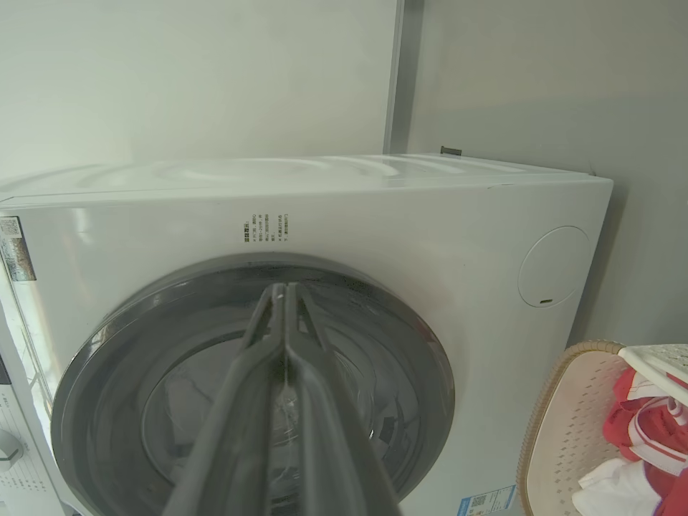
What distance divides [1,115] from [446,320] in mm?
1052

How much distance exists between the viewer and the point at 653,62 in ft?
1.546

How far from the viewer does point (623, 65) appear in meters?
0.509

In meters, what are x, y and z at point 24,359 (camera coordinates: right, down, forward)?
(-0.391, 0.123, 0.377)

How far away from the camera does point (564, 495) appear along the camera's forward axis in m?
0.462

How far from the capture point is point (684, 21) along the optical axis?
0.434 metres

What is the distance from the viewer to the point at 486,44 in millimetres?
776

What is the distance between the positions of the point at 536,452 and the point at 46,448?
2.220 feet

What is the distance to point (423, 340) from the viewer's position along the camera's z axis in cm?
44.0

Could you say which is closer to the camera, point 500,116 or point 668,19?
point 668,19

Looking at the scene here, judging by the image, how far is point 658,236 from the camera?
18.41 inches

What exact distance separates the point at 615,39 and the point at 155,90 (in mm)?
874

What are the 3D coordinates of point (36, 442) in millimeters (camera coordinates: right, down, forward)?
(-428, 257, 421)

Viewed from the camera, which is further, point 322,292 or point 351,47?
point 351,47

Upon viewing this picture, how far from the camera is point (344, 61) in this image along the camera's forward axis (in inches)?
36.94

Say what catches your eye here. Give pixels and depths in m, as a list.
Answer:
- laundry basket (566,429): 0.462 m

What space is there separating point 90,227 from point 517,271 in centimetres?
50.1

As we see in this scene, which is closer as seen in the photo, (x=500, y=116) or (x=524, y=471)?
(x=524, y=471)
